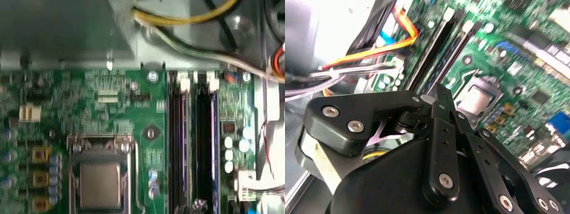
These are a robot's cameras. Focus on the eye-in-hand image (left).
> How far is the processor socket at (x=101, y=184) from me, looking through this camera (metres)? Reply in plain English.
The processor socket at (x=101, y=184) is at a depth of 0.216 m.
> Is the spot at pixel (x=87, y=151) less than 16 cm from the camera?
No
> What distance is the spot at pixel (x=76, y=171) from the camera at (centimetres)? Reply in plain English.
The camera sees the spot at pixel (x=76, y=171) at a depth of 21.9 cm.
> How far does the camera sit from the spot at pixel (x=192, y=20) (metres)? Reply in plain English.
Seen from the camera, the spot at pixel (x=192, y=20) lies at a depth of 0.189 m.
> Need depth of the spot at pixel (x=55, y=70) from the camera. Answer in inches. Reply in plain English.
From the lens, the spot at pixel (x=55, y=70) is about 9.0 in away.
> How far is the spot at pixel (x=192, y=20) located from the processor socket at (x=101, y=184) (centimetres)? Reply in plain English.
The processor socket at (x=101, y=184) lies at a distance from the spot at pixel (x=192, y=20) of about 13.4 cm.
